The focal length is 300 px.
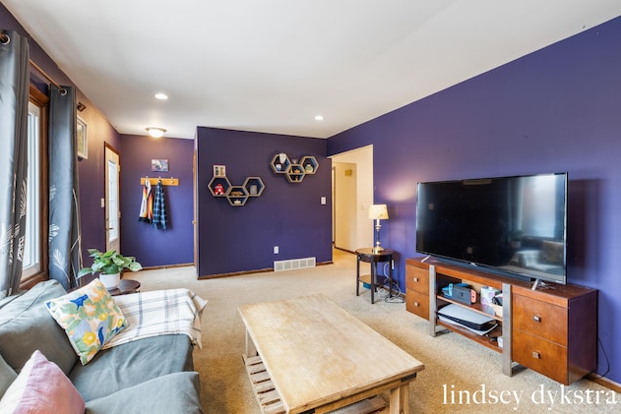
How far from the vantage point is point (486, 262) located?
2434mm

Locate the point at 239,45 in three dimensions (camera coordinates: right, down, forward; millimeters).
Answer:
(-537, -1227, 2264)

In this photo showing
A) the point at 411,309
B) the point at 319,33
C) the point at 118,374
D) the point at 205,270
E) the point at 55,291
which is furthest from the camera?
the point at 205,270

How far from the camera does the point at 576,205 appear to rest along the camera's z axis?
2163 mm

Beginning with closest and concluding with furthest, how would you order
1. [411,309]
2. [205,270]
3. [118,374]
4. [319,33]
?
[118,374] → [319,33] → [411,309] → [205,270]

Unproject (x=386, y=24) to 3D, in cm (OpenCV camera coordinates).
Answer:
(51, -122, 199)

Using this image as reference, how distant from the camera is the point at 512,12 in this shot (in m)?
1.87

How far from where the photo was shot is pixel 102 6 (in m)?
1.81

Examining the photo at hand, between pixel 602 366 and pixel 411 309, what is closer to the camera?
pixel 602 366

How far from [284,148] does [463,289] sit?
368cm

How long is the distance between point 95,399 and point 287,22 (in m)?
2.29

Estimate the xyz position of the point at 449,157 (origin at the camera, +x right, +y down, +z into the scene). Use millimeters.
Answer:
(1467, -521, 3136)

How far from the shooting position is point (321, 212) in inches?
221

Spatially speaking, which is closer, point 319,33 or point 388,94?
point 319,33

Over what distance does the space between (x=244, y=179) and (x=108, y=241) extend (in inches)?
85.9

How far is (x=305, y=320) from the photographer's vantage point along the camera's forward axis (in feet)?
6.77

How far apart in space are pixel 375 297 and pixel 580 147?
255 centimetres

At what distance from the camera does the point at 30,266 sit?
219cm

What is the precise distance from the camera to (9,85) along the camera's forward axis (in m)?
1.61

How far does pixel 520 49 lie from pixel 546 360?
2.28m

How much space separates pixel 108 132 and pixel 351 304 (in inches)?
167

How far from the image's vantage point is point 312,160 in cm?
550
